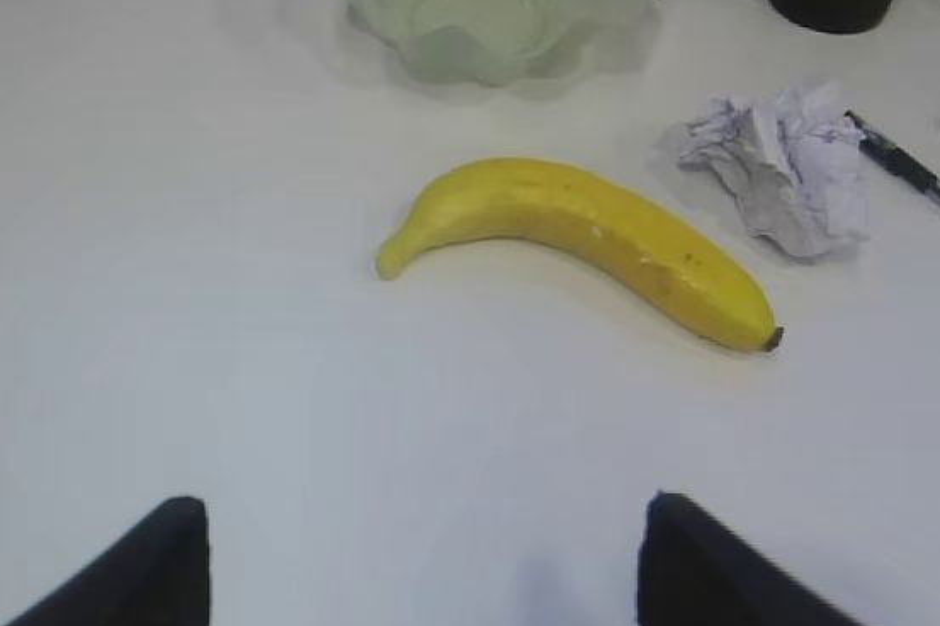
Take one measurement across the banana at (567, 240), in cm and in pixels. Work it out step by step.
Physical size ≈ 16.7 cm
Endpoints: (413, 209), (751, 278)
Apparent size = sqrt((751 - 413)^2 + (278 - 209)^2) = 345 px
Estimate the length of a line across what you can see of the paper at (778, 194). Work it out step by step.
Physical size ≈ 8.0 cm
Endpoints: (761, 102), (791, 256)
Apparent size = sqrt((791 - 761)^2 + (256 - 102)^2) = 157 px
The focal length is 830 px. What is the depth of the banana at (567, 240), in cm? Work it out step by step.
Distance = focal length * physical size / apparent size = 830 * 16.7 / 345 = 40.2 cm
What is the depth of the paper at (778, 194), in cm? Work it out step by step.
Distance = focal length * physical size / apparent size = 830 * 8.0 / 157 = 42.3 cm
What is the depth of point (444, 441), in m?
0.376
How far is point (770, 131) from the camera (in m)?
0.421
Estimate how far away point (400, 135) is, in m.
0.500
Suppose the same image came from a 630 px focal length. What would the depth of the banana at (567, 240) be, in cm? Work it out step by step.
Distance = focal length * physical size / apparent size = 630 * 16.7 / 345 = 30.5 cm
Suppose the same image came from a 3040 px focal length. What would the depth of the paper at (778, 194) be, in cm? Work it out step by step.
Distance = focal length * physical size / apparent size = 3040 * 8.0 / 157 = 154.9 cm
